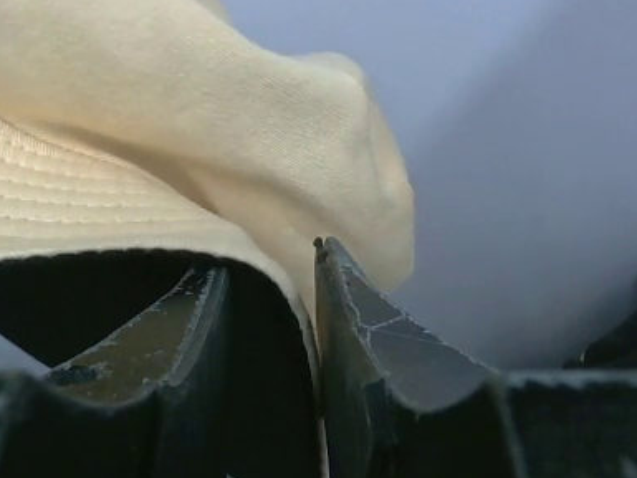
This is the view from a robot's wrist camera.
Is the gap between the camera and point (629, 189) smaller than 1000 millimetres? Reply YES or NO. YES.
Is the gap between the camera and point (598, 148) smaller than 300 millimetres? Reply YES or NO. NO.
Is the gap between the camera and point (280, 232) smaller than 100 millimetres? Reply YES or NO. NO.
Is the gap between the camera and point (199, 90) smaller than 300 millimetres? Reply YES or NO. YES.
